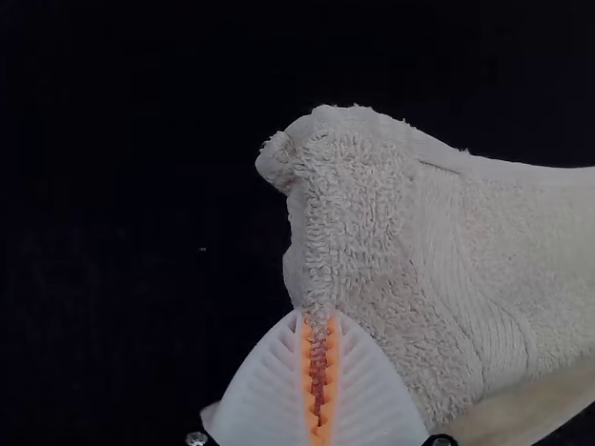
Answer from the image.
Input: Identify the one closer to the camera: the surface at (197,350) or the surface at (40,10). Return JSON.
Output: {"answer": "surface at (197,350)"}
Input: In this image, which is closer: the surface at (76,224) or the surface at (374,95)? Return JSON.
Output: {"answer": "surface at (76,224)"}
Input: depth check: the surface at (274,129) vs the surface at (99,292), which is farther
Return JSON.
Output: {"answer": "surface at (274,129)"}
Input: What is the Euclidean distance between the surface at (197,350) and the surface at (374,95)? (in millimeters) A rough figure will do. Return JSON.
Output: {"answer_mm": 182}
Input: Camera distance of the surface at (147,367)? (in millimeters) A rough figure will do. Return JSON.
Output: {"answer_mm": 210}
